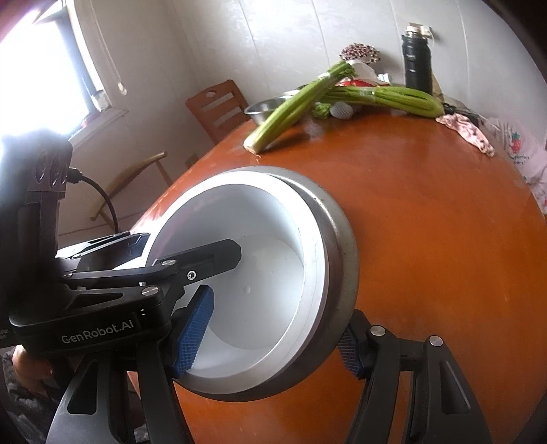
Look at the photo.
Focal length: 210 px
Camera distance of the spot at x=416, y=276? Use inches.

7.1 in.

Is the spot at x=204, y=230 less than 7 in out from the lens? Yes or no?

Yes.

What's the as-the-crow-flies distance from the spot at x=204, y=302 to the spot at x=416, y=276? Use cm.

Close to 20.4 cm.

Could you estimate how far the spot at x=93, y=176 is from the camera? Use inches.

Roughly 28.3 in.

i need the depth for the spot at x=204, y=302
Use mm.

About 101 mm from the camera.

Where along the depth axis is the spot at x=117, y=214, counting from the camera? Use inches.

Looks like 33.9 in.

